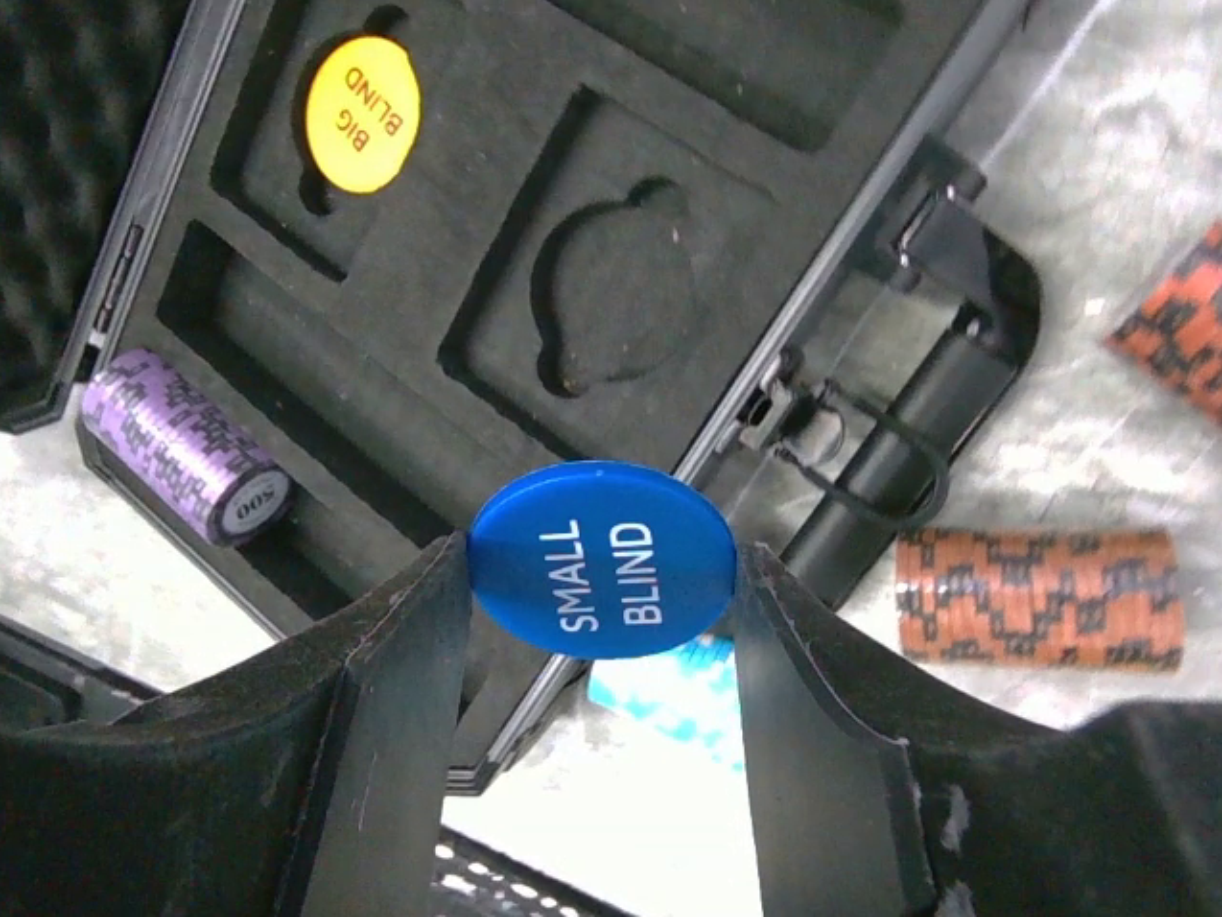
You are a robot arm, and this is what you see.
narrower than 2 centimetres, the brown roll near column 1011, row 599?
no
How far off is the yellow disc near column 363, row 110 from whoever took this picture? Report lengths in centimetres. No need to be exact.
around 27 centimetres
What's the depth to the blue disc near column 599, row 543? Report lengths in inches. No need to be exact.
around 6 inches
